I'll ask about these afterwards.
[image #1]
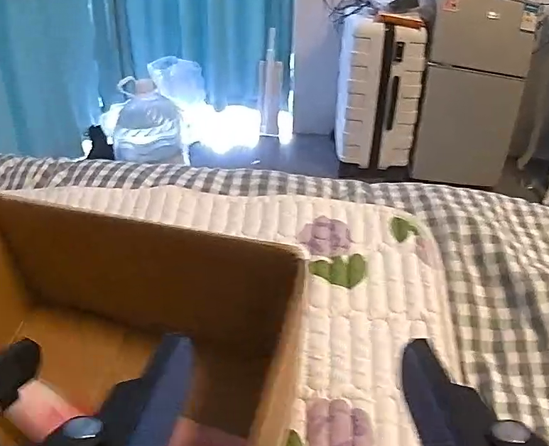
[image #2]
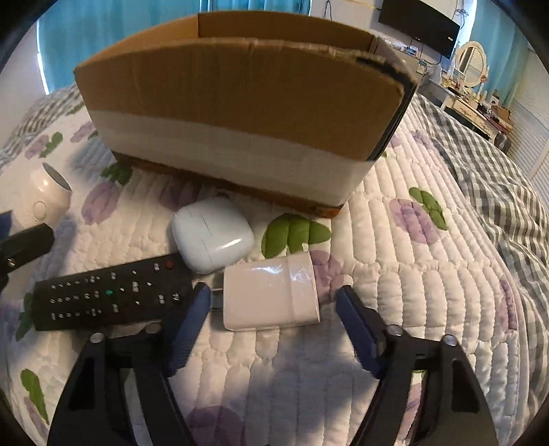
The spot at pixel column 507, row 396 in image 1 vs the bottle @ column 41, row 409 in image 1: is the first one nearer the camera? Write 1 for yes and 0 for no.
0

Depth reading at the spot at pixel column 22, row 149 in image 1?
55.7 inches

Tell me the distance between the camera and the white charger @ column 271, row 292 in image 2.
4.3 inches

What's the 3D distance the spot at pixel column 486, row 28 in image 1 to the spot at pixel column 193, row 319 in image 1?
59.8 inches

